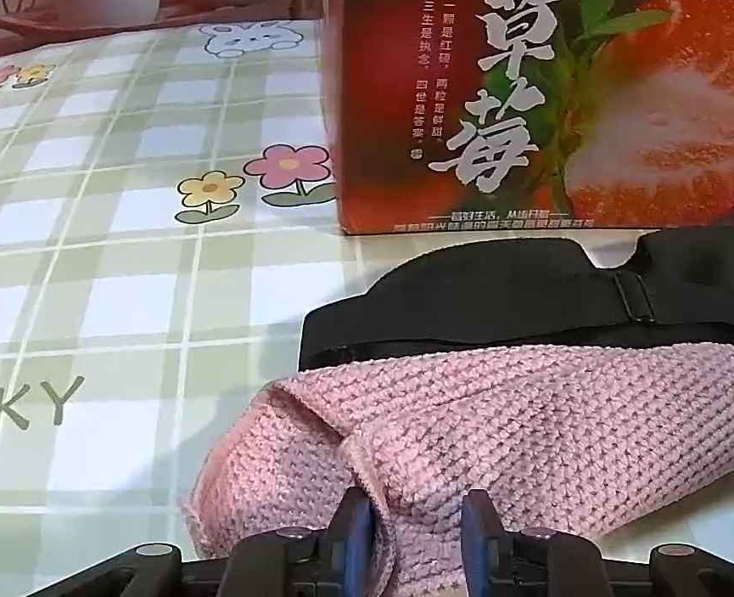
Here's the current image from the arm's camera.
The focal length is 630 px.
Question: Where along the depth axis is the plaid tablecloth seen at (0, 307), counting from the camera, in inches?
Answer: 8.8 inches

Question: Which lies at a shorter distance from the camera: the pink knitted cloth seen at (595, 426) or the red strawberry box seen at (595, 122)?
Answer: The pink knitted cloth

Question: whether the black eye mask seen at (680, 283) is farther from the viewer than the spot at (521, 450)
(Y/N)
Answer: Y

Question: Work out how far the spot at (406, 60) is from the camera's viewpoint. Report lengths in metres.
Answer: 0.203 metres

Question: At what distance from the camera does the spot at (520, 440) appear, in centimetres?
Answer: 14.7 centimetres

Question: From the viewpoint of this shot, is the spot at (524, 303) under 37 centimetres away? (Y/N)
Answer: Y

